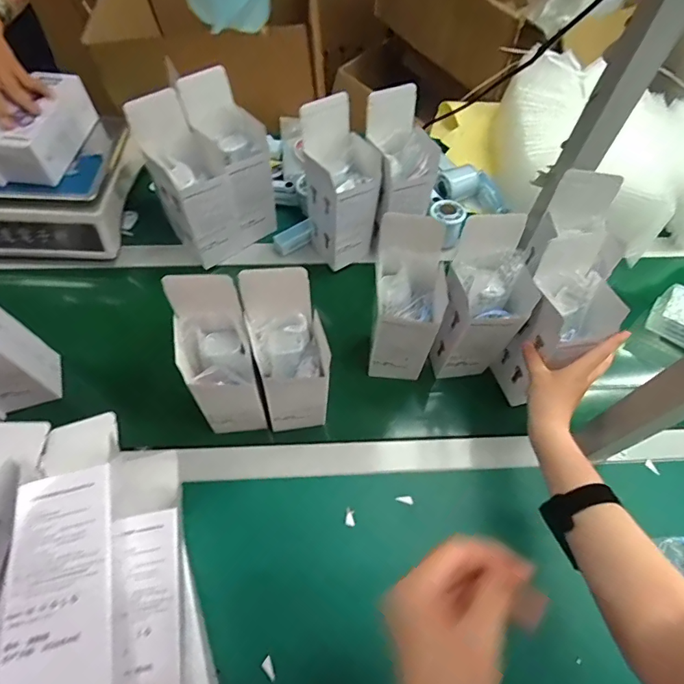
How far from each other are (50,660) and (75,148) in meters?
0.67

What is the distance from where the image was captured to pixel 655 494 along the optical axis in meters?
0.59

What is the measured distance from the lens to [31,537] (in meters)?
0.35

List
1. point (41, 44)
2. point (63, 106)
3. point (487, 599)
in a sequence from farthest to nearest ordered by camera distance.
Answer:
1. point (41, 44)
2. point (63, 106)
3. point (487, 599)

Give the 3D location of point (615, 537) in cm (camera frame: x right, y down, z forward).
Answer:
(23.9, 17.0, 39.5)

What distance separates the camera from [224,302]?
466mm

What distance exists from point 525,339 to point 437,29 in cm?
103.9

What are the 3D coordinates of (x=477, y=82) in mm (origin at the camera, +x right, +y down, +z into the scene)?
(377, -725, 1262)

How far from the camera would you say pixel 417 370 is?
62.3 cm

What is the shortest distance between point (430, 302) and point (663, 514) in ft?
1.35

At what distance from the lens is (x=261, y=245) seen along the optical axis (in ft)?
2.42

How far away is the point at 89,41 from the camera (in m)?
0.76

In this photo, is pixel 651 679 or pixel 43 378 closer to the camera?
pixel 651 679

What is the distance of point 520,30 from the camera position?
1.06m

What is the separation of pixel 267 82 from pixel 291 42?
3.37 inches

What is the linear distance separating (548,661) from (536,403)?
0.917 ft

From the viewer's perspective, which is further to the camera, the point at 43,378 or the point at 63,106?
the point at 63,106

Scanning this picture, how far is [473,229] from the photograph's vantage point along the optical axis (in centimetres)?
50.9

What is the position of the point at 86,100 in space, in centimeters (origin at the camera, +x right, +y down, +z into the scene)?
(-39.2, -37.0, 69.4)

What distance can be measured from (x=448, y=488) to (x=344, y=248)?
0.38 metres

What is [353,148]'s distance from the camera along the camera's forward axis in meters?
0.61

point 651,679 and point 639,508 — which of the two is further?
point 639,508

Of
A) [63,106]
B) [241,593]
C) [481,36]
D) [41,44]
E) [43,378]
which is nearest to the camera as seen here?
[241,593]
